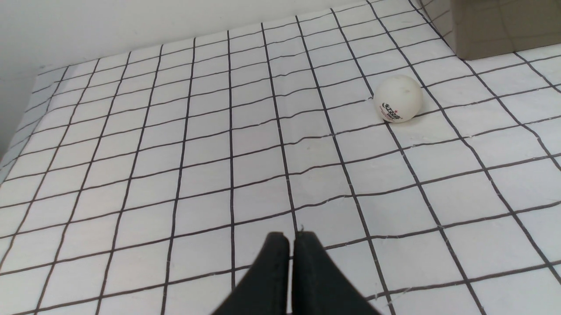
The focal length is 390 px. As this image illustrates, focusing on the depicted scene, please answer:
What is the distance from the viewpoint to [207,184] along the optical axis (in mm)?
329

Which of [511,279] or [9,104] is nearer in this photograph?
[511,279]

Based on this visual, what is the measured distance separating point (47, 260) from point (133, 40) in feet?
1.14

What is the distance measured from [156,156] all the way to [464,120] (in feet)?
0.89

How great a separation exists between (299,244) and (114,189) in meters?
0.28

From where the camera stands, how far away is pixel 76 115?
1.481 ft

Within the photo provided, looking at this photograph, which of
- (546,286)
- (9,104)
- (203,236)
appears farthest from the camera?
(9,104)

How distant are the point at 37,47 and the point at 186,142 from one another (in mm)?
325

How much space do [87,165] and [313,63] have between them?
254 millimetres

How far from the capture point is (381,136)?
0.33 meters

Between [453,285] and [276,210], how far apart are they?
0.420 feet

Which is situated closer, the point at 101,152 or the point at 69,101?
the point at 101,152

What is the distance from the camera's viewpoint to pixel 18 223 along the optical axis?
1.102ft

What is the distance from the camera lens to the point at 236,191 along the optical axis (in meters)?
0.32

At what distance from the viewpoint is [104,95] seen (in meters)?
0.47

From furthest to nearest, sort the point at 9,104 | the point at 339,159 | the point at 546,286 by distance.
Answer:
the point at 9,104
the point at 339,159
the point at 546,286

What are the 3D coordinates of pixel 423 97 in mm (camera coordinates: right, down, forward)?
(128, -59, 360)

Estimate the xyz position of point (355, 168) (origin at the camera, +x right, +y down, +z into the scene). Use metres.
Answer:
(0.058, 0.005, 0.312)

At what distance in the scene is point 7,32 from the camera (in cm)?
52.4

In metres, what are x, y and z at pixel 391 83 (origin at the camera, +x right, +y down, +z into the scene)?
(0.090, -0.064, 0.324)

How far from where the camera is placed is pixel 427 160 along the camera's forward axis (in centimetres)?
30.4

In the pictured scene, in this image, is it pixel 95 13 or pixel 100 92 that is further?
pixel 95 13

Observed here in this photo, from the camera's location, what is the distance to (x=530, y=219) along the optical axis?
253 mm
